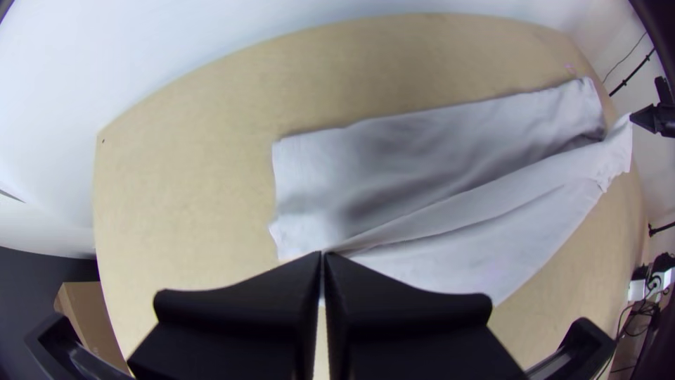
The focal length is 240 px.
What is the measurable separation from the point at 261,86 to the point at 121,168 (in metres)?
0.222

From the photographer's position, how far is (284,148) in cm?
23.6

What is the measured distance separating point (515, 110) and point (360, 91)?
0.698 feet

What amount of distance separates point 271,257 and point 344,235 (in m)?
0.070

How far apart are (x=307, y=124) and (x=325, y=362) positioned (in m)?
0.234

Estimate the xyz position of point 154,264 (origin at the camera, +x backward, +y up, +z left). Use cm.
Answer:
(-21.4, -8.0, 18.6)

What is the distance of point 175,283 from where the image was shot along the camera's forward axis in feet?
0.685

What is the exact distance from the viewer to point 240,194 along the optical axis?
0.228 m

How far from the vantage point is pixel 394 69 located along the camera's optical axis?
0.841 feet

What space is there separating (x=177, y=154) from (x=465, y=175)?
1.000ft

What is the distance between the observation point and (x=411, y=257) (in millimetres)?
181

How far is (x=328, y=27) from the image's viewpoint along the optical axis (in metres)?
0.281

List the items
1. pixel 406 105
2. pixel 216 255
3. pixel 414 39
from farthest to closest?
pixel 414 39 > pixel 406 105 > pixel 216 255

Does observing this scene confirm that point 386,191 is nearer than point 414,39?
Yes

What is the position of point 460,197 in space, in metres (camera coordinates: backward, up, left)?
(-0.191, -0.004, -0.122)

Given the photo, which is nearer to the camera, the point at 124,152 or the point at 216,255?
the point at 216,255

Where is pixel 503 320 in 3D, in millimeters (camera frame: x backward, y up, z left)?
(-179, -138, -196)

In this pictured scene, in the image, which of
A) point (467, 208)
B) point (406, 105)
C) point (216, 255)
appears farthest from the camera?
point (406, 105)

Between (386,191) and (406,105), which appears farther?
(406,105)

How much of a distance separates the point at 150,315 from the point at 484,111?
459 mm

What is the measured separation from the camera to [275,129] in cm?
24.3

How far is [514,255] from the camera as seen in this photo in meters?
0.190

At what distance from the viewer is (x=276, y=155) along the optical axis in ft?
0.771
